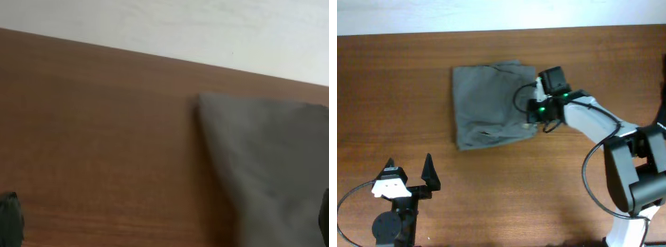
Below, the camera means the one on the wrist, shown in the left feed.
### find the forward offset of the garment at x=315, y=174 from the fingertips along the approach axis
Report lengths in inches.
About 9.1in

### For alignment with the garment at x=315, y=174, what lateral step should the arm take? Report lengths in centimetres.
17.8cm right

